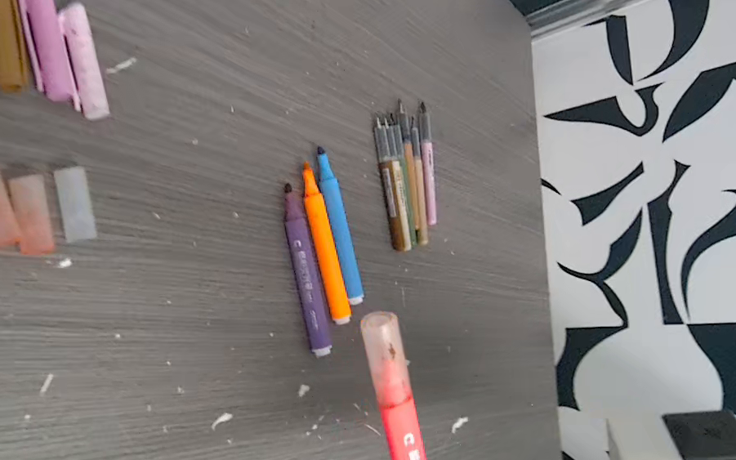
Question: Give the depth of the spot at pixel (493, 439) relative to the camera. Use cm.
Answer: about 63.2 cm

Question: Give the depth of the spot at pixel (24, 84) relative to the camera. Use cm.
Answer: about 26.6 cm

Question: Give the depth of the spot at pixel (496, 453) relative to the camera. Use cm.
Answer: about 63.3 cm

